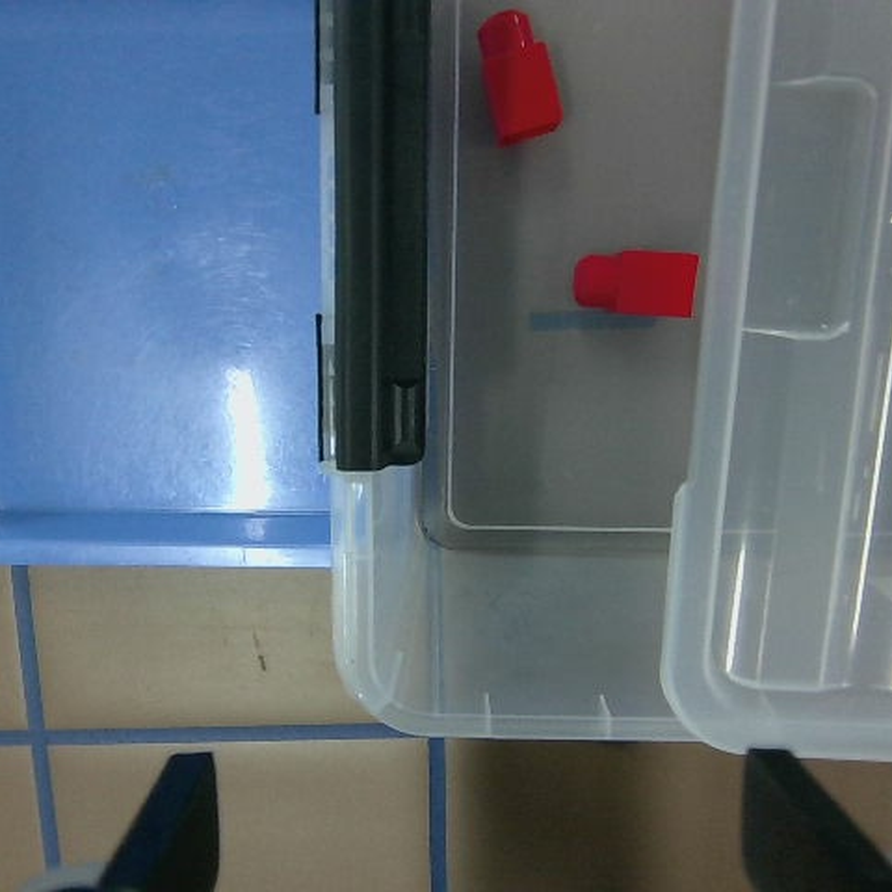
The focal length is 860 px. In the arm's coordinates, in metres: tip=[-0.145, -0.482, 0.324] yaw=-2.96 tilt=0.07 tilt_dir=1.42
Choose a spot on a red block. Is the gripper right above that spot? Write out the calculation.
Red block: pixel (519, 73)
Where the gripper would land: (454, 453)
Error right in the image ≈ 0.032 m
Error up in the image ≈ 0.191 m
Image right, in the arm's axes = (cos(yaw), sin(yaw)) = (cos(-2.96), sin(-2.96)) = (-0.984, -0.181)
Image up, in the arm's axes = (-sin(yaw), cos(yaw)) = (0.181, -0.984)
Move = error right · image right + error up · image up = 0.032 · (-0.984, -0.181) + 0.191 · (0.181, -0.984) = (0.003, -0.194) m
Goal = tip + move = (-0.145, -0.482) + (0.003, -0.194) = (-0.142, -0.676) m
Length of the move = √(0.003² + (-0.194)²) = 0.194 m
Lined up (within 0.02 m)? 0.194 ≥ 0.02, so no
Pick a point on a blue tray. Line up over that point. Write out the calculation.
Blue tray: pixel (103, 162)
Where the gripper would land: (454, 453)
Error right in the image ≈ -0.185 m
Error up in the image ≈ 0.159 m
Image right, in the arm's axes = (cos(yaw), sin(yaw)) = (cos(-2.96), sin(-2.96)) = (-0.984, -0.181)
Image up, in the arm's axes = (-sin(yaw), cos(yaw)) = (0.181, -0.984)
Move = error right · image right + error up · image up = -0.185 · (-0.984, -0.181) + 0.159 · (0.181, -0.984) = (0.211, -0.123) m
Goal = tip + move = (-0.145, -0.482) + (0.211, -0.123) = (0.066, -0.605) m
Length of the move = √(0.211² + (-0.123)²) = 0.244 m
Lined up already (within 0.02 m)? 0.244 ≥ 0.02, so no
